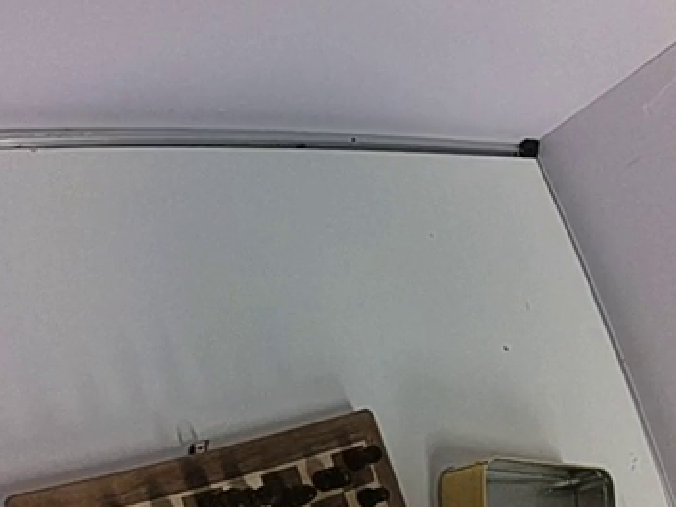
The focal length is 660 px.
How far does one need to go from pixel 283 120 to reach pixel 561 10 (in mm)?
296

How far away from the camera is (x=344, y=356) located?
55.4 centimetres

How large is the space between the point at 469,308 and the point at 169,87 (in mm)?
363

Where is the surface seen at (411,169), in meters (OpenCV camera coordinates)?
(0.080, -0.091, 0.704)

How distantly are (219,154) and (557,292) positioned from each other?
0.43 m

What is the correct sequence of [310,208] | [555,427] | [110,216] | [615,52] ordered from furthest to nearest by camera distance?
[615,52]
[555,427]
[310,208]
[110,216]

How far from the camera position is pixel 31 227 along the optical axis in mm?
454

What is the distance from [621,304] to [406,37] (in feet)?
1.53

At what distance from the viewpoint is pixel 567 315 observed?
745 millimetres

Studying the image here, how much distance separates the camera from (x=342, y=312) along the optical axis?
0.57 meters

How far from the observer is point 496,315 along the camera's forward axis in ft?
2.22

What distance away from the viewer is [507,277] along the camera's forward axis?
0.71 meters

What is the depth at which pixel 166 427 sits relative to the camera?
44.5cm

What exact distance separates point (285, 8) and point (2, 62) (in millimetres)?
216

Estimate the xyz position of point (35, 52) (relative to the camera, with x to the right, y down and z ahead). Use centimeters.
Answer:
(-22.1, -14.5, 42.7)

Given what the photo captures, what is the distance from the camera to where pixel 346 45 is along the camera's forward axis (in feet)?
1.80

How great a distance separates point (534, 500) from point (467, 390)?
0.13 meters

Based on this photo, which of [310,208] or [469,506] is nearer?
[469,506]

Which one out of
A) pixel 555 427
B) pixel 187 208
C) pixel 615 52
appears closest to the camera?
pixel 187 208

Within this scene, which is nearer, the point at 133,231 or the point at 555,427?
the point at 133,231

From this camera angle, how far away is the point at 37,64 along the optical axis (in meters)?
0.44

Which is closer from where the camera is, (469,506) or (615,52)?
(469,506)

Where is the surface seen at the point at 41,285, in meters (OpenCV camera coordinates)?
(-0.215, 0.022, 0.441)
